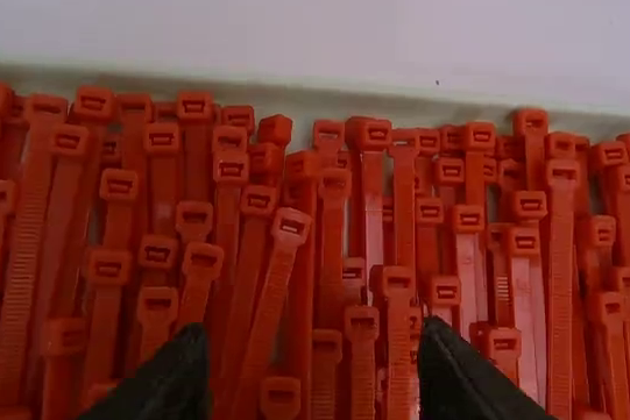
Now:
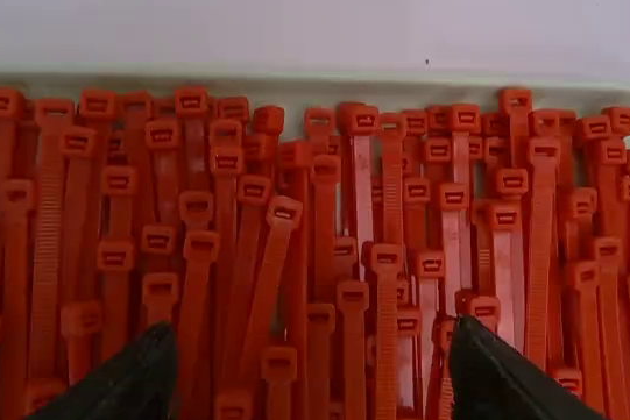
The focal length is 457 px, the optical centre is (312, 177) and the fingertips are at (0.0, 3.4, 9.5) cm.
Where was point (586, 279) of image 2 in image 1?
[611, 312]
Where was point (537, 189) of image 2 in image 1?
[556, 213]
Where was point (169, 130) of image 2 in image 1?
[170, 134]
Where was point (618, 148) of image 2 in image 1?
out of view
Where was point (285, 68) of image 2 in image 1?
[293, 79]
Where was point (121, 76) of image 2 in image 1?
[121, 76]
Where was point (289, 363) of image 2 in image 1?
[292, 396]
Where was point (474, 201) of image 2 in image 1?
[490, 225]
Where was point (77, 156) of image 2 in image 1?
[67, 156]
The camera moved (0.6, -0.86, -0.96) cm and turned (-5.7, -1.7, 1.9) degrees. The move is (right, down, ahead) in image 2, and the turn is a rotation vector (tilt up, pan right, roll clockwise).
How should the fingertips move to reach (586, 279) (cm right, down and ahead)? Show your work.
In image 1: (611, 312)
Lens distortion: small
With the camera's turn undone = (611, 312) rotated by (5.7, 1.7, -1.9) degrees = (627, 256)
Parallax in x = 627 − 586 = 41 px
Pixels from centre = 627 − 312 = 315 px
Depth = (focal length × move right − pixels from centre × move ahead) ÷ parallax = (457 × 0.6 − 315 × (-0.96)) ÷ 41 = (274.2 − (-302.4)) ÷ 41 = 576.6 ÷ 41 = 14.1 cm
Right of the camera = (x − centre x) × depth ÷ focal length = (586 − 312) × 14.1 ÷ 457 = 8.5 cm
Down from the camera = (y − centre y) × depth ÷ focal length = (279 − 177) × 14.1 ÷ 457 = 3.1 cm
From the fingertips = (right, down, depth) − fingertips = (8.5, 3.1, 14.1) − (0.0, 3.4, 9.5) = (8.5, -0.3, 4.6) cm
Is that point where the fingertips would close? no
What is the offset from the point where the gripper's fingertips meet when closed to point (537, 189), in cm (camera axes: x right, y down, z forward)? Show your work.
In image 1: (556, 213)
Lens distortion: small
With the camera's turn undone = (556, 213) rotated by (5.7, 1.7, -1.9) degrees = (574, 159)
Parallax in x = 574 − 537 = 37 px
Pixels from centre = 574 − 312 = 262 px
Depth = (focal length × move right − pixels from centre × move ahead) ÷ parallax = (457 × 0.6 − 262 × (-0.96)) ÷ 37 = (274.2 − (-251.52)) ÷ 37 = 525.72 ÷ 37 = 14.2 cm
Right of the camera = (x − centre x) × depth ÷ focal length = (537 − 312) × 14.2 ÷ 457 = 7.0 cm
Down from the camera = (y − centre y) × depth ÷ focal length = (189 − 177) × 14.2 ÷ 457 = 0.4 cm
From the fingertips = (right, down, depth) − fingertips = (7.0, 0.4, 14.2) − (0.0, 3.4, 9.5) = (7.0, -3.0, 4.7) cm
Is that point where the fingertips would close? no
